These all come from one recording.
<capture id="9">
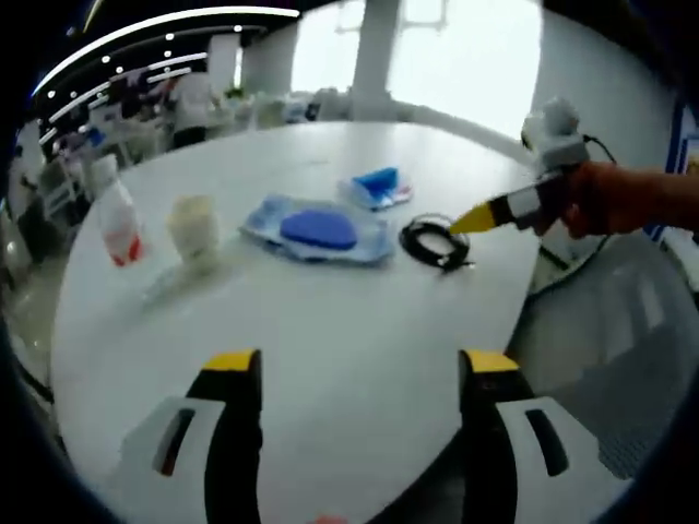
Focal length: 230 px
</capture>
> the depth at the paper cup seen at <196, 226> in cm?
20.0cm
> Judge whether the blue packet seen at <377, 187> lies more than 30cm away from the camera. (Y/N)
Y
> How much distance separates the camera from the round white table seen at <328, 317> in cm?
22.8cm
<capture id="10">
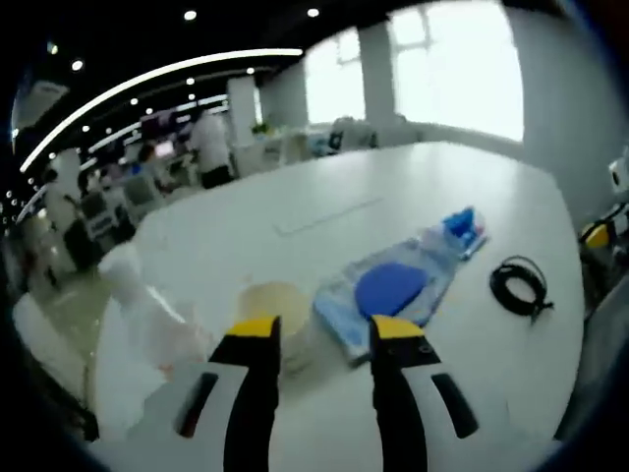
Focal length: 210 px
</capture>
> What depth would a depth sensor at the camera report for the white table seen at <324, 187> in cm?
64.9cm
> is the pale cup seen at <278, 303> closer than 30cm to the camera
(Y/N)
Y
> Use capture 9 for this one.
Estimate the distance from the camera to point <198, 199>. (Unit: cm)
22.7cm
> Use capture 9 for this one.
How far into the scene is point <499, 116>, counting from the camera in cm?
168.3cm
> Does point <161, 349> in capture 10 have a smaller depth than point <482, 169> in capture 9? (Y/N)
Y
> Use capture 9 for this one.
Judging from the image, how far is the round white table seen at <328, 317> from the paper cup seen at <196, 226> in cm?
17.1cm
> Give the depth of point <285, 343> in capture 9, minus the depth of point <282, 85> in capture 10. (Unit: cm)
-419.1cm
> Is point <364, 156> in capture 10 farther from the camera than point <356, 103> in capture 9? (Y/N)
N
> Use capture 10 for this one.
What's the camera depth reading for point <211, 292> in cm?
28.7cm
